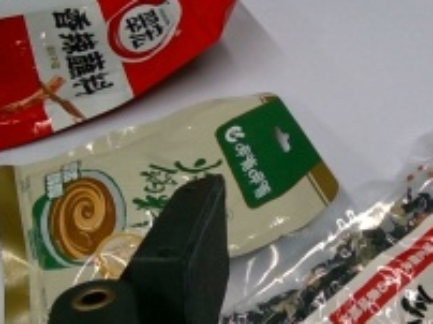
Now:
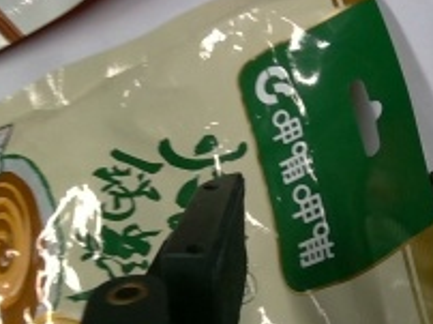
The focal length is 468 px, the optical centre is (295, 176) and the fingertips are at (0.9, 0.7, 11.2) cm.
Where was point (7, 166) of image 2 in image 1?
[83, 174]
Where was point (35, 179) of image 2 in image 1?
[104, 178]
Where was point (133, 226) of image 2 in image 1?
[164, 195]
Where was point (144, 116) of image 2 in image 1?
[165, 152]
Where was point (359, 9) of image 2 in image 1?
[274, 103]
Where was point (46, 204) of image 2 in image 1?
[113, 188]
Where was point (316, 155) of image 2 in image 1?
[258, 157]
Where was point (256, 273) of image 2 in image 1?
[232, 208]
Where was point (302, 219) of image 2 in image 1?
[254, 182]
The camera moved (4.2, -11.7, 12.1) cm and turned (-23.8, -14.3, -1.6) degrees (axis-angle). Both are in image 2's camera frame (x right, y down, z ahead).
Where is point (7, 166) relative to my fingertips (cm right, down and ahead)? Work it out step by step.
Match in image 1: (83, 174)
Lens distortion: small
Without the rotation = (83, 174) rotated by (23.8, 14.3, 1.6) degrees = (203, -30)
Shift in x = 203 - 7 = 196 px
Pixels from centre = 203 - 295 = -92 px
Depth = (focal length * move right - pixels from centre * move ahead) / shift = (468 * 4.2 - (-92) * 12.1) / 196 = (1965.6 - (-1113.2)) / 196 = 3078.8 / 196 = 15.7 cm
Right of the camera = (x - centre x) * depth / focal length = (7 - 295) * 15.7 / 468 = -9.7 cm
Down from the camera = (y - centre y) * depth / focal length = (166 - 176) * 15.7 / 468 = -0.3 cm
From the fingertips = (right, down, depth) - fingertips = (-9.7, -0.3, 15.7) - (0.9, 0.7, 11.2) = (-10.6, -1.0, 4.5) cm
Between the fingers? no
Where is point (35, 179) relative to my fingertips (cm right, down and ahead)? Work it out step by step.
Match in image 1: (104, 178)
Lens distortion: small
Without the rotation = (104, 178) rotated by (23.8, 14.3, 1.6) degrees = (224, -26)
Shift in y = -26 - 179 = -205 px
Pixels from centre = -26 - 176 = -202 px
Depth = (focal length * move down - pixels from centre * move ahead) / shift = (468 * (-11.7) - (-202) * 12.1) / (-205) = (-5475.6 - (-2444.2)) / (-205) = -3031.4 / (-205) = 14.8 cm
Right of the camera = (x - centre x) * depth / focal length = (35 - 295) * 14.8 / 468 = -8.2 cm
Down from the camera = (y - centre y) * depth / focal length = (179 - 176) * 14.8 / 468 = 0.1 cm
From the fingertips = (right, down, depth) - fingertips = (-8.2, 0.1, 14.8) - (0.9, 0.7, 11.2) = (-9.1, -0.6, 3.6) cm
Between the fingers? no
